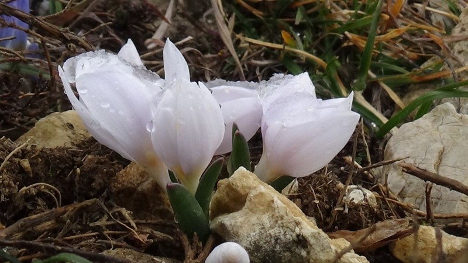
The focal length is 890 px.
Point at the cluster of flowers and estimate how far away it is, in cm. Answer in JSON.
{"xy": [203, 116], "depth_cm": 19.1}
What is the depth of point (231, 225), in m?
0.19
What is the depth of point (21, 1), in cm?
28.7
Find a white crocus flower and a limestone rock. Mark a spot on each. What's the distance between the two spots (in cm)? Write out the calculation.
White crocus flower: pixel (185, 121), depth: about 18.9 cm
Limestone rock: pixel (57, 131), depth: about 24.4 cm
Difference in the image plane: about 3.8 cm
Depth difference = 24.4 - 18.9 = 5.5 cm
Straight-line distance = sqrt(difference in the image plane^2 + depth difference^2) = sqrt(3.8^2 + 5.5^2) = 6.7 cm
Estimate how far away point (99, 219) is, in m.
0.21
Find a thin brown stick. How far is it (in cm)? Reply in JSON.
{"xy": [347, 180], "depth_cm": 22.5}
